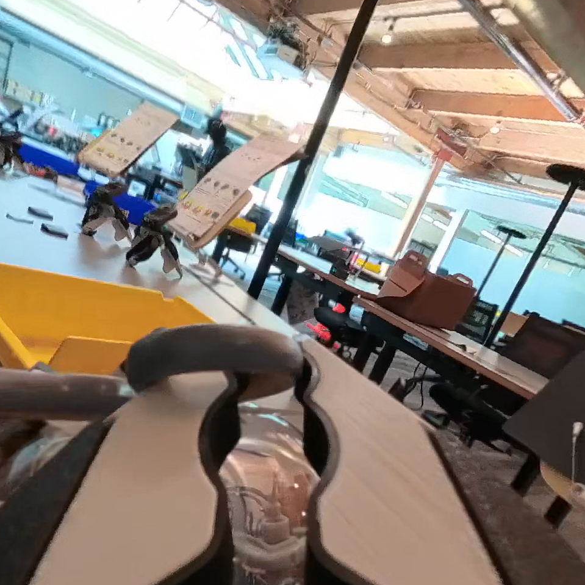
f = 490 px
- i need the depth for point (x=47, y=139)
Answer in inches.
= 192.0
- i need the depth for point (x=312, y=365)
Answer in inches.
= 4.5
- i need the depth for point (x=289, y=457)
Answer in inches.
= 10.3
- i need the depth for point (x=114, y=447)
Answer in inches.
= 3.4
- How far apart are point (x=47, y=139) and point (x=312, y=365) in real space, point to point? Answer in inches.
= 214.9
